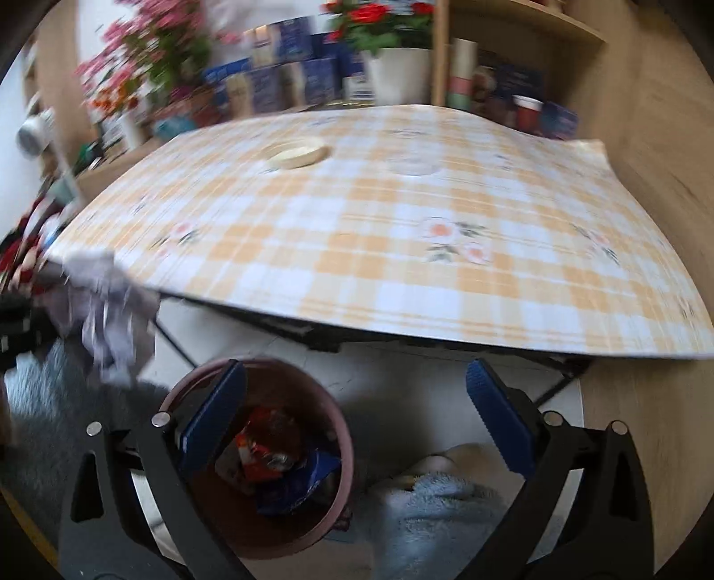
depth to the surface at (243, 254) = 8.7 in
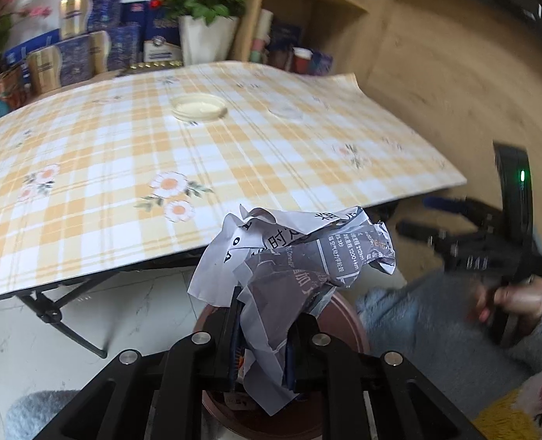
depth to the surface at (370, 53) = 28.2 in
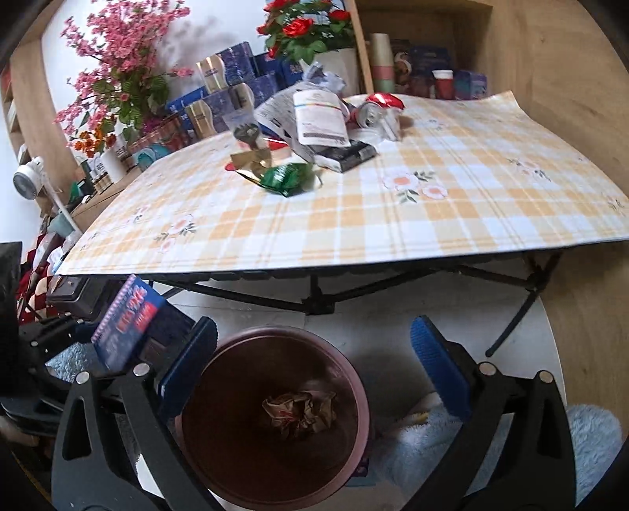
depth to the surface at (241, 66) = 26.1 in
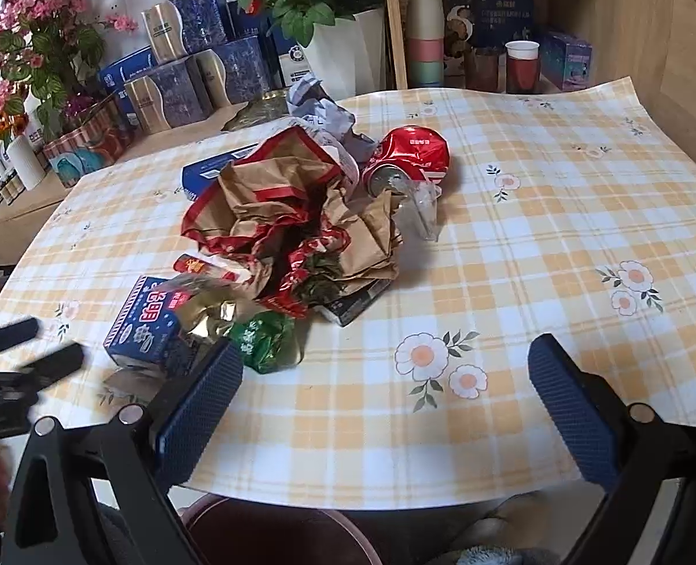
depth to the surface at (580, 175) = 13.8 in
